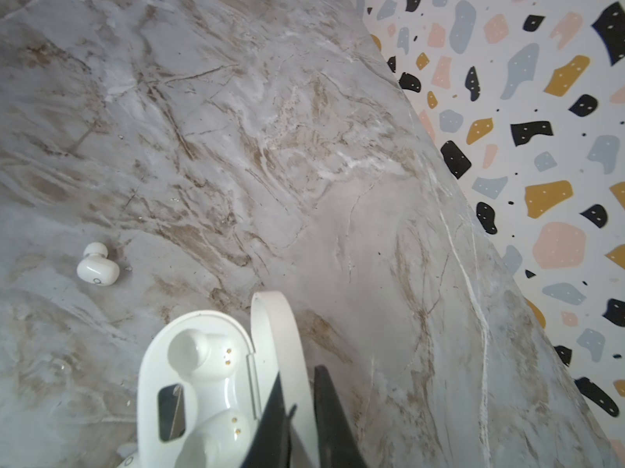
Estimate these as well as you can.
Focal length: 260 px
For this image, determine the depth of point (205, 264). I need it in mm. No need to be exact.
approx. 198 mm
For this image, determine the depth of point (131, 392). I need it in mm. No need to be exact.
approx. 152 mm
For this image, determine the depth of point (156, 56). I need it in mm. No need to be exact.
approx. 248 mm
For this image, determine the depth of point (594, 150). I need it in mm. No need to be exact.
approx. 318 mm
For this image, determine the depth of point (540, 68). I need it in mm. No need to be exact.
approx. 337 mm
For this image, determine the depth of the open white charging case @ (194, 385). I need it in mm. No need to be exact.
approx. 92 mm
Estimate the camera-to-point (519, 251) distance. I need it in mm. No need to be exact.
approx. 397 mm
